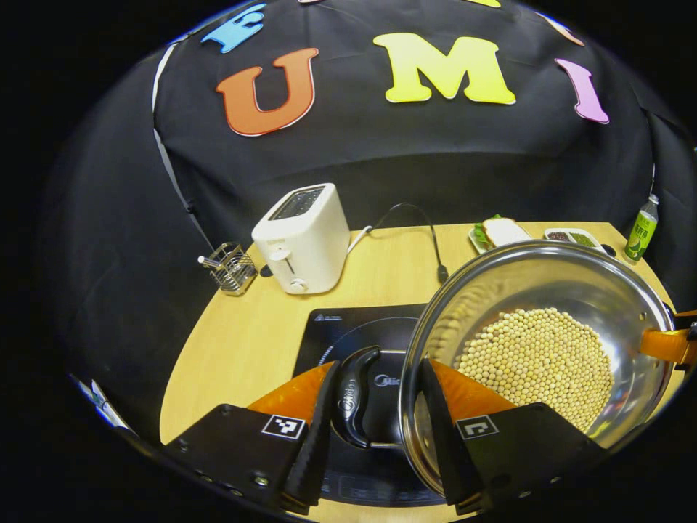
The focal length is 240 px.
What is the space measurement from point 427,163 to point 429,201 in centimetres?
12.1

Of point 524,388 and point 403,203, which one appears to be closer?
point 524,388

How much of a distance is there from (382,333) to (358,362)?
153mm

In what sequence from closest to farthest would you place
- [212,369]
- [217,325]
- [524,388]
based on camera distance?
[524,388] < [212,369] < [217,325]

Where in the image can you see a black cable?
(442, 275)

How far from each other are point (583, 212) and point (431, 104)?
636 mm

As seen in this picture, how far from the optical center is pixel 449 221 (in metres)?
0.603

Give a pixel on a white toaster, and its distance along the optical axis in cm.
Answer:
[303,237], 35.5 cm

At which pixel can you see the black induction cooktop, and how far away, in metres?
[350, 330], 0.295 metres

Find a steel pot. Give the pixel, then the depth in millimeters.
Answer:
(542, 283), 169 millimeters

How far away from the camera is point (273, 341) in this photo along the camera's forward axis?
0.364 metres

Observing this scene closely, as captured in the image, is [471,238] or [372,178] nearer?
[471,238]

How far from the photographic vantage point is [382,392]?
20.9 cm

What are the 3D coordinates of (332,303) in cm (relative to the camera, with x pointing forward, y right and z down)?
(41.1, -2.9, 8.6)

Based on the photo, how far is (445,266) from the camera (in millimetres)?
407

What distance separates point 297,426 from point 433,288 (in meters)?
0.366

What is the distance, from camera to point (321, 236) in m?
0.383

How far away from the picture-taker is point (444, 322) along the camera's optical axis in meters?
0.161

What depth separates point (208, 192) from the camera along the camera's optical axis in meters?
0.618

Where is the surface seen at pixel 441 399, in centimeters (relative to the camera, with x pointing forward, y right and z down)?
(8.4, 4.0, 7.3)

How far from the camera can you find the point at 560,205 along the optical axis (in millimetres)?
475

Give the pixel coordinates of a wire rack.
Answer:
[229,267]
